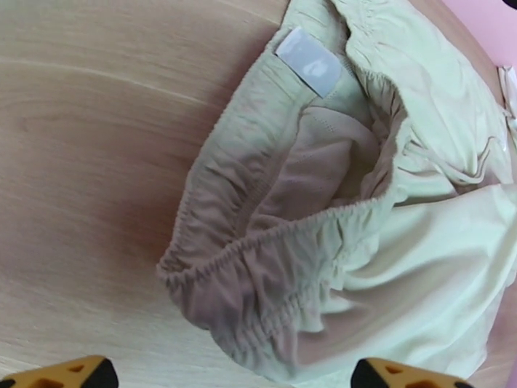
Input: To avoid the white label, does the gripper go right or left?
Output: left
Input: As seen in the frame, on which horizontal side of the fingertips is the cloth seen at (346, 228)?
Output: right
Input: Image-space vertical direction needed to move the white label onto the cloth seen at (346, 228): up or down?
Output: down
